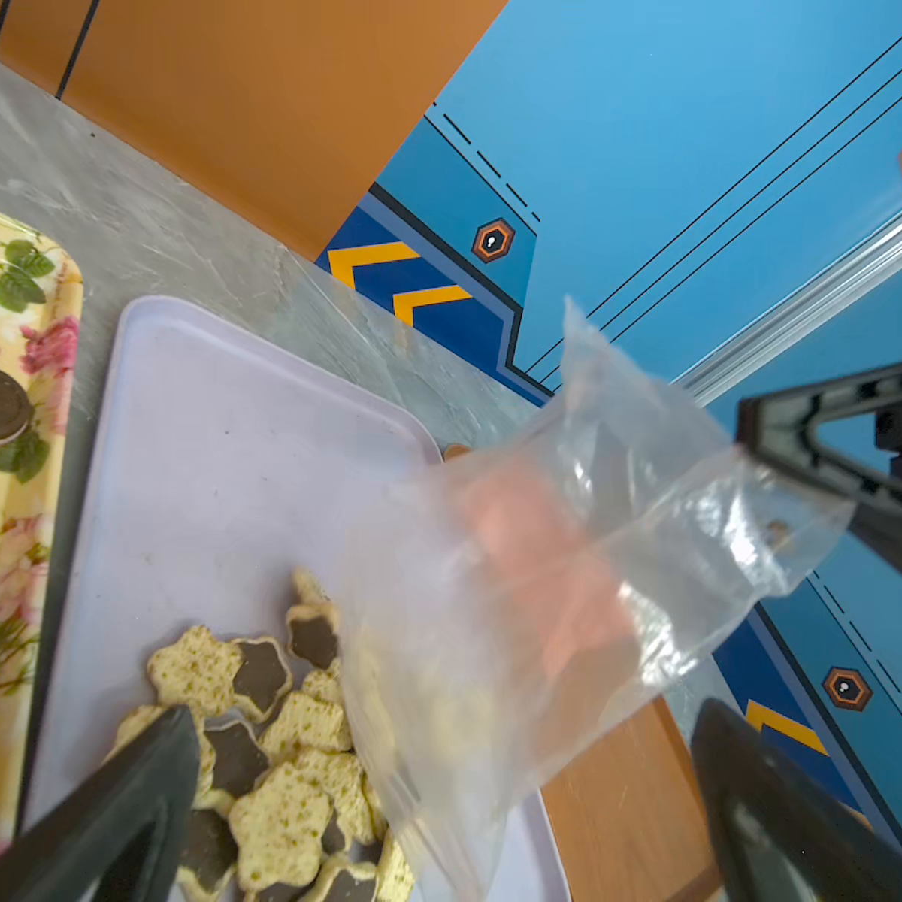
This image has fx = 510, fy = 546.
### what sideways move puts the gripper in line with the cookies at (283, 751)? A rough figure will do.
6 cm left

### Using the camera on my hand, how far up or down is the cookies at (283, 751) from where I point? A rough figure will do.
9 cm down

### Looking down the gripper's axis, how far ahead of the tips is the cookies at (283, 751)? A rough figure will do.
approximately 5 cm

